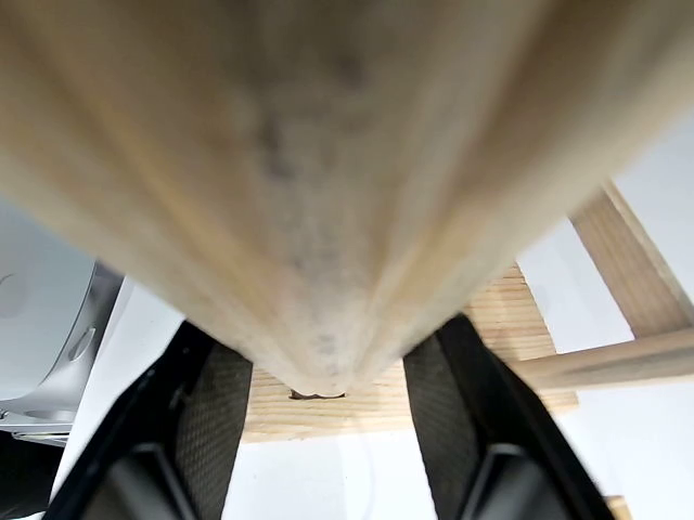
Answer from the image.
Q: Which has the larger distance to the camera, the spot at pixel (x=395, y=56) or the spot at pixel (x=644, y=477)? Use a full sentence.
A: For the spot at pixel (x=395, y=56) versus the spot at pixel (x=644, y=477), the deeper object is the spot at pixel (x=644, y=477).
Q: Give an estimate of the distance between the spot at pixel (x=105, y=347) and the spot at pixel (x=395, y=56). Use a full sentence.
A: The estimated distance from the spot at pixel (x=395, y=56) to the spot at pixel (x=105, y=347) is 286 millimetres.
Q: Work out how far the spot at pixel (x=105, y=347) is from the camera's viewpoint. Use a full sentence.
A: From where the picture was taken, the spot at pixel (x=105, y=347) is about 243 millimetres away.
